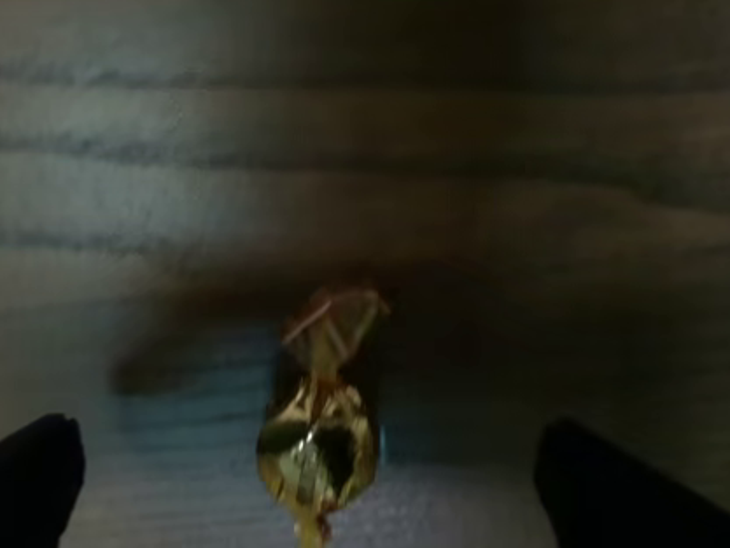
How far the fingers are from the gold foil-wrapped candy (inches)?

roughly 0.2 in

